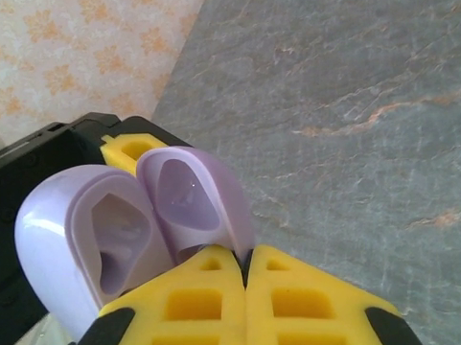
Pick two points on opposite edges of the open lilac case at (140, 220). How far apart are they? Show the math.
Physical size ≈ 5.2 cm
Endpoints: (26, 276), (234, 175)
Size in the image = √((234 - 26)² + (276 - 175)²) = 231 px
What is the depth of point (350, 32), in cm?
41.6
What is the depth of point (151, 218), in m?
0.088
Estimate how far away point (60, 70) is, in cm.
66.4
